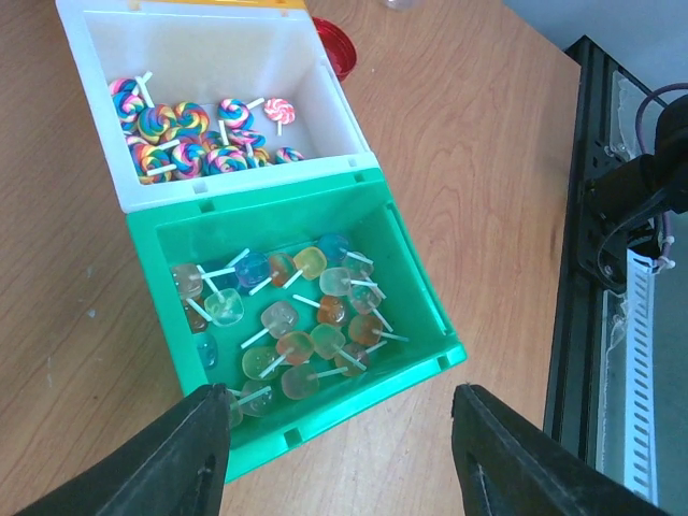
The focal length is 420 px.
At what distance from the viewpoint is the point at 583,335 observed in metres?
0.389

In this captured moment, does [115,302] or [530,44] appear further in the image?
[530,44]

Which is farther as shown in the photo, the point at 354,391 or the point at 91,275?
the point at 91,275

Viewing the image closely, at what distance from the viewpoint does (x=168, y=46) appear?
0.248 meters

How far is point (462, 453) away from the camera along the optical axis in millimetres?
89

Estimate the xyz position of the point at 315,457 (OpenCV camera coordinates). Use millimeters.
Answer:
(-15, 119, 253)

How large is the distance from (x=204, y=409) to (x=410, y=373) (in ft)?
0.482

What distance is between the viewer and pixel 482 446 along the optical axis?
0.251 feet

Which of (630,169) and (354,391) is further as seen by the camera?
(630,169)

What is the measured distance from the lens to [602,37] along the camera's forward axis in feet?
2.011

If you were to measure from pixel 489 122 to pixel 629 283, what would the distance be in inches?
8.95

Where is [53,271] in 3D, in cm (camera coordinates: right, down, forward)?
(-15.9, 0.6, 23.1)

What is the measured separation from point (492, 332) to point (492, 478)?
0.292m

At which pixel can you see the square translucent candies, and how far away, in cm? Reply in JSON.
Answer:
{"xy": [290, 323], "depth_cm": 26.9}

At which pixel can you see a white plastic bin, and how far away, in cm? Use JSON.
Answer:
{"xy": [323, 118], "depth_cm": 31.8}

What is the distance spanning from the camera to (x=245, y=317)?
0.263 meters

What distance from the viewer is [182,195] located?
0.641ft

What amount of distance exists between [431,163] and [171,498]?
363 millimetres

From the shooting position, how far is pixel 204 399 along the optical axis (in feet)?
0.270
